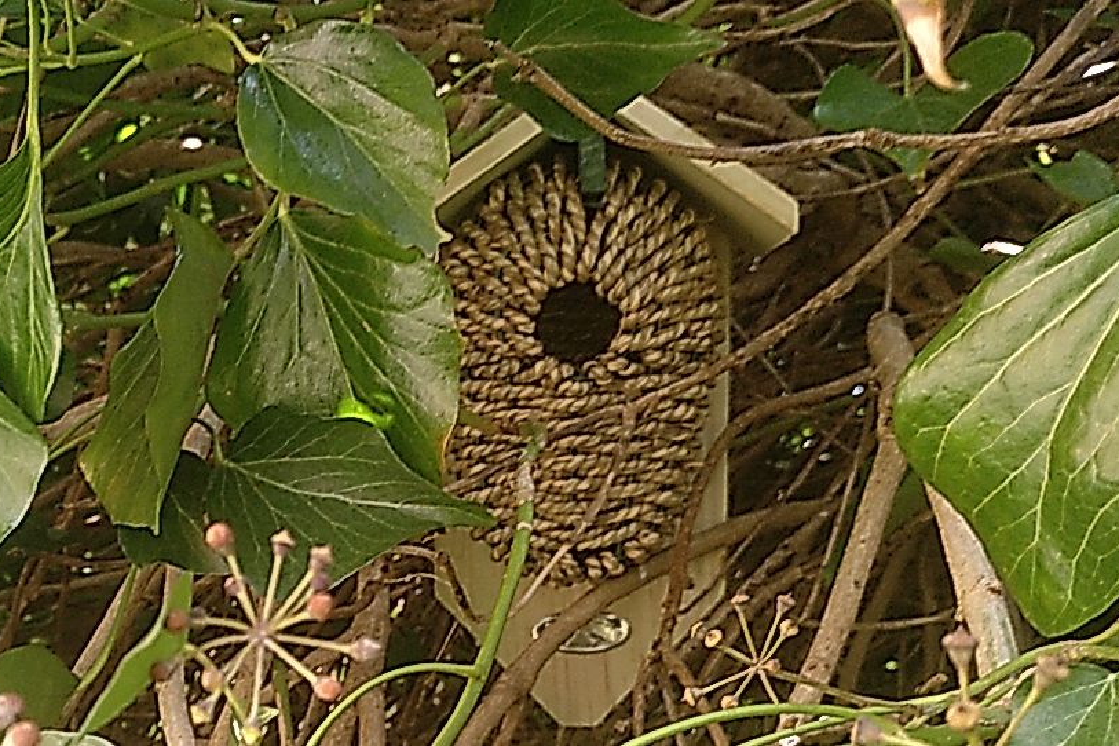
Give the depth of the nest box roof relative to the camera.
78.9 cm
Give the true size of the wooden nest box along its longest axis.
24.3 cm
